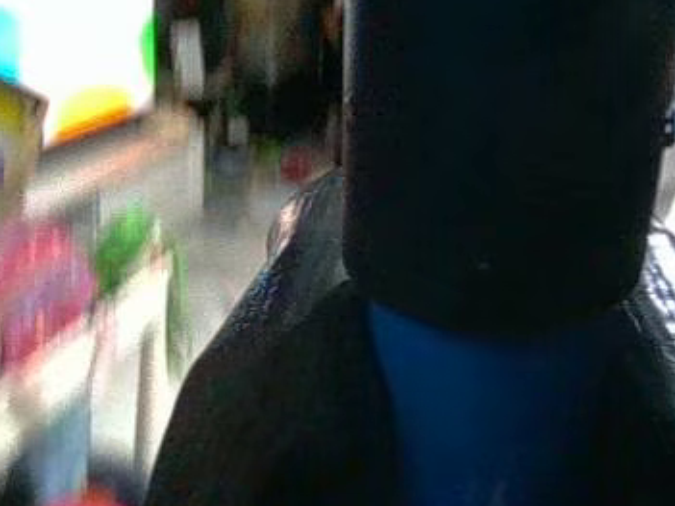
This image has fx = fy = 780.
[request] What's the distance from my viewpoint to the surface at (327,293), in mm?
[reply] The surface at (327,293) sits about 66 millimetres away.
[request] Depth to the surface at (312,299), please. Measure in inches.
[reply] About 2.6 inches.
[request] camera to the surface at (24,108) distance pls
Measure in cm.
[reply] Close to 114.1 centimetres.
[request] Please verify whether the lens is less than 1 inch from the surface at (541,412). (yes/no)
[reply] no
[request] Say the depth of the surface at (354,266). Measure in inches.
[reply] 2.6 inches.
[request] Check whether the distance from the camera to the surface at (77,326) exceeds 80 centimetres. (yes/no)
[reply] yes
